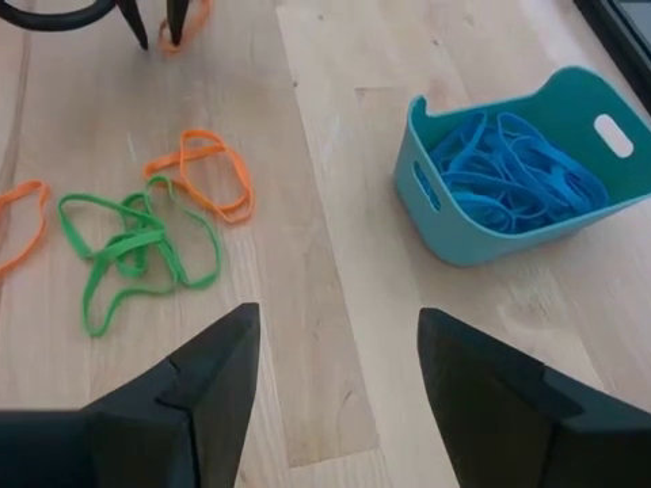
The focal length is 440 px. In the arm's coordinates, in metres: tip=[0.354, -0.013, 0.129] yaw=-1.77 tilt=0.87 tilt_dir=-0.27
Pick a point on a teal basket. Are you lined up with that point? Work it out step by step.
Teal basket: at (575, 99)
Where the gripper would land if lowered vertically: (300, 408)
Error right in the picture ≈ 0.185 m
Error up in the picture ≈ 0.194 m
Picture right, in the arm's axes = (cos(yaw), sin(yaw)) = (cos(-1.77), sin(-1.77)) = (-0.198, -0.980)
Picture up, in the arm's axes = (-sin(yaw), cos(yaw)) = (0.980, -0.198)
Move = error right × picture right + error up × picture up = 0.185 × (-0.198, -0.980) + 0.194 × (0.980, -0.198) = (0.153, -0.220) m
Goal = tip + move = (0.354, -0.013) + (0.153, -0.220) = (0.507, -0.233) m
Distance to move = √(0.153² + (-0.220)²) = 0.268 m
Lined up (within 0.02 m)? 0.268 ≥ 0.02, so no
